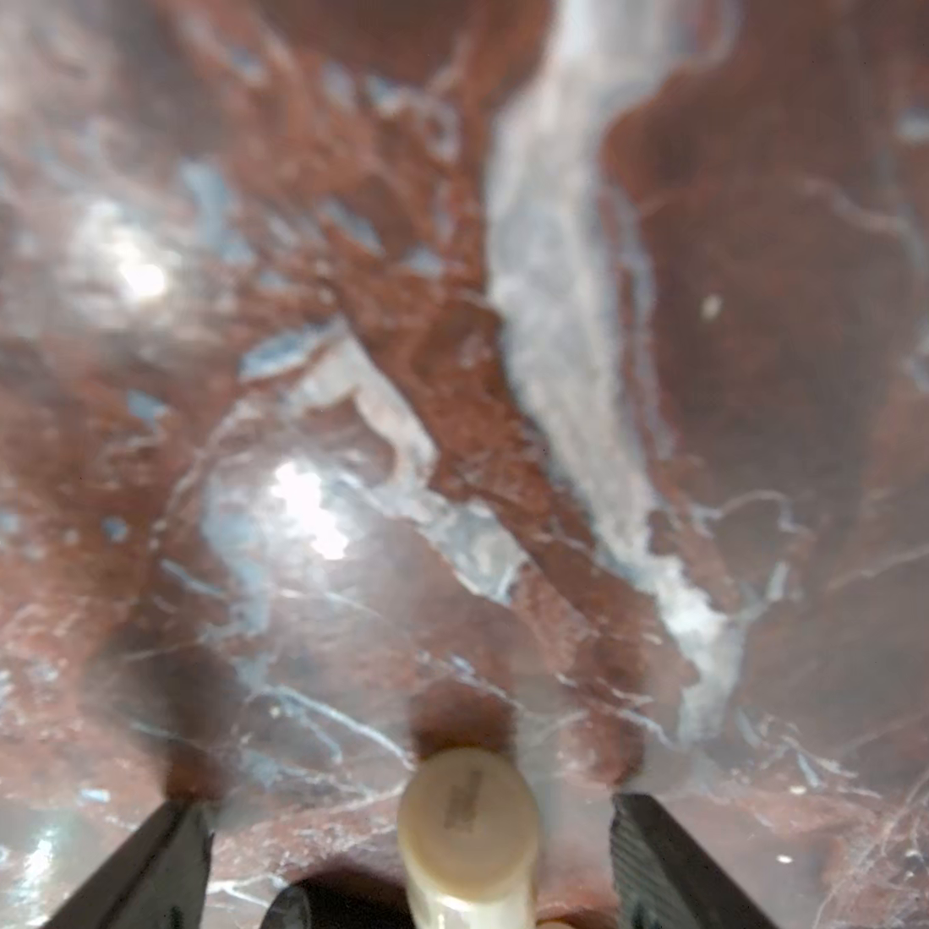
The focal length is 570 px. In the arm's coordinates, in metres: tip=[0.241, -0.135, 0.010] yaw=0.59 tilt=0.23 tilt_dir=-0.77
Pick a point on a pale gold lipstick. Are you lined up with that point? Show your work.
Pale gold lipstick: at (467, 844)
Going straight down, the gripper lands at: (406, 825)
Gap right in the picture ≈ 0.007 m
Gap up in the picture ≈ 0.022 m, after correcting for the viewing angle (in raw pixels, the point is below the landing spot)
Picture right, in the arm's axes = (cos(yaw), sin(yaw)) = (cos(0.59), sin(0.59)) = (0.831, 0.556)
Picture up, in the arm's axes = (-sin(yaw), cos(yaw)) = (-0.556, 0.831)
Move = gap right · picture right + gap up · picture up = 0.007 · (0.831, 0.556) + 0.022 · (-0.556, 0.831) = (-0.006, 0.022) m
New position = tip + move = (0.241, -0.135) + (-0.006, 0.022) = (0.235, -0.113) m
Length of the move = √((-0.006)² + 0.022²) = 0.023 m
Lined up (within 0.02 m)? 0.023 ≥ 0.02, so no
